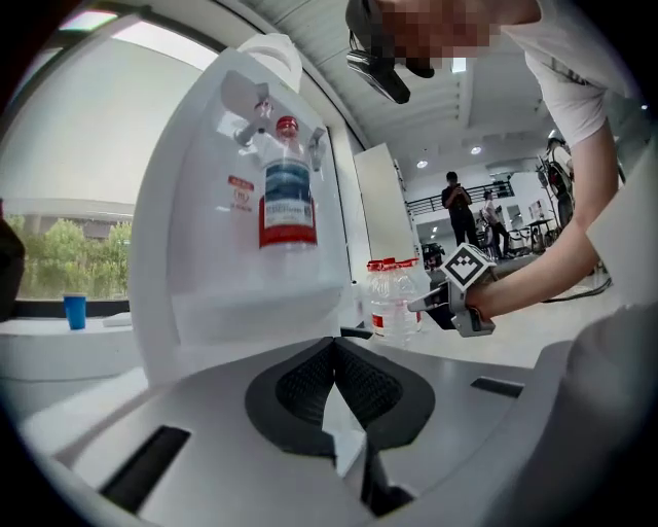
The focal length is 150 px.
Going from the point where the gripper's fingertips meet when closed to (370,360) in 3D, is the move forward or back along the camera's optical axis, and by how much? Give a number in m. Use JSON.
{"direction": "back", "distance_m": 0.037}

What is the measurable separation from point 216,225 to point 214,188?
4.2 centimetres

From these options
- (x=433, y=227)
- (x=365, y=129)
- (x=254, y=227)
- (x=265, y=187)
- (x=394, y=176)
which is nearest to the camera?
(x=265, y=187)

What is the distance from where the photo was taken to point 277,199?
0.135 metres

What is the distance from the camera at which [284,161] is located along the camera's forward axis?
0.140m

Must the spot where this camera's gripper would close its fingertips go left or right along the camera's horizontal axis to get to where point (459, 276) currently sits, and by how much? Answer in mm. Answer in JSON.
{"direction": "right", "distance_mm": 211}

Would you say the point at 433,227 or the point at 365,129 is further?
the point at 433,227

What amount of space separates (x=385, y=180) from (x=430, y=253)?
2.641 m

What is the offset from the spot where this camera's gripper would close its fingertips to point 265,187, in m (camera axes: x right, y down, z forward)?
(-0.072, -0.128, 0.029)

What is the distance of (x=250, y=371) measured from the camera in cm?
6.3

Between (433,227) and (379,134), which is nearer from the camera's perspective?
(379,134)

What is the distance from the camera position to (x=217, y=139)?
0.409 ft

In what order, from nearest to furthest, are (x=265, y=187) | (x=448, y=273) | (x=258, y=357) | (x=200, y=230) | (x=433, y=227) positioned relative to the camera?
1. (x=258, y=357)
2. (x=200, y=230)
3. (x=265, y=187)
4. (x=448, y=273)
5. (x=433, y=227)

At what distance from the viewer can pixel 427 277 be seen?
0.954 m

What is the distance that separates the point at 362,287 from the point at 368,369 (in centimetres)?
109.8

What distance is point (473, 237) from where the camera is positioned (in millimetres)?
1980

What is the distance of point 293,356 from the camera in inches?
3.08

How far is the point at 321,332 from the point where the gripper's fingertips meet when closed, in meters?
0.147

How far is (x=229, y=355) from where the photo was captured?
95 mm

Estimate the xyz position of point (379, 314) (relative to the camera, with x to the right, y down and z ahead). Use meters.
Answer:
(0.226, 0.235, 0.680)

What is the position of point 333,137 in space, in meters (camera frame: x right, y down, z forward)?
(0.037, -1.700, 1.759)

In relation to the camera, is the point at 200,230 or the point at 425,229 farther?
the point at 425,229

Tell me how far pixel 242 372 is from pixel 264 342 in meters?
0.067

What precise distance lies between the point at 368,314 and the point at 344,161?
1709 mm

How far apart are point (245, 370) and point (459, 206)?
120.61 inches

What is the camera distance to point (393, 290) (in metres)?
0.669

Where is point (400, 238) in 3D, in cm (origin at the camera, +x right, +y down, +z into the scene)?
(63.9, -23.2, 135.1)
